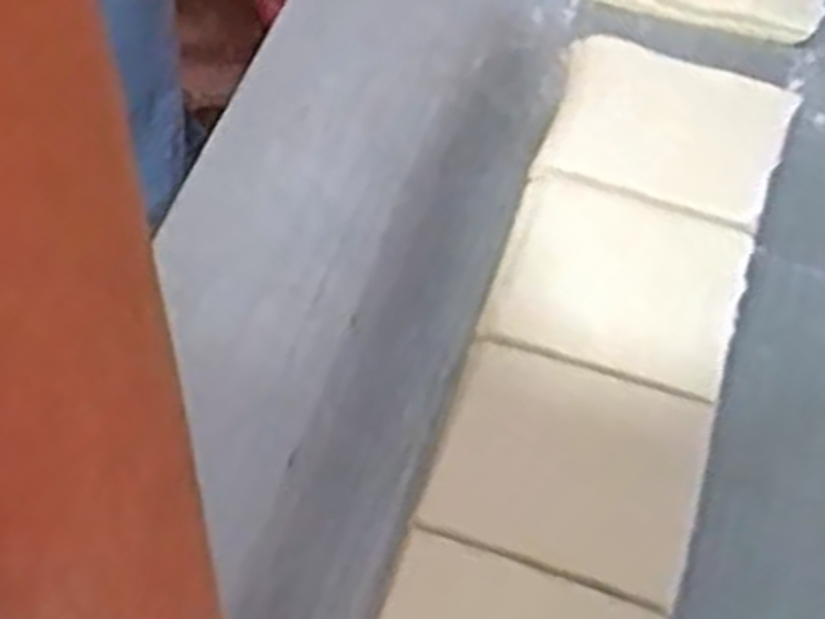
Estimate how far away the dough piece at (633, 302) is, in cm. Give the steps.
Edge pixels: (506, 248), (736, 316)
True size: about 8.4 cm
Size in pixels = sqrt((736 - 506)^2 + (316 - 248)^2) = 240 px
Focal length: about 1310 px
Distance from the camera = focal length * true size / size in pixels = 1310 * 8.4 / 240 = 45.9 cm
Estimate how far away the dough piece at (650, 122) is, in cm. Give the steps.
Edge pixels: (562, 99), (777, 165)
True size: about 8.5 cm
Size in pixels = sqrt((777 - 562)^2 + (165 - 99)^2) = 225 px
Distance from the camera = focal length * true size / size in pixels = 1310 * 8.5 / 225 = 49.5 cm
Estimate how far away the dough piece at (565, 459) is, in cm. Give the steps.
Edge pixels: (445, 430), (695, 513)
True size: about 8.4 cm
Size in pixels = sqrt((695 - 445)^2 + (513 - 430)^2) = 263 px
Distance from the camera = focal length * true size / size in pixels = 1310 * 8.4 / 263 = 41.8 cm
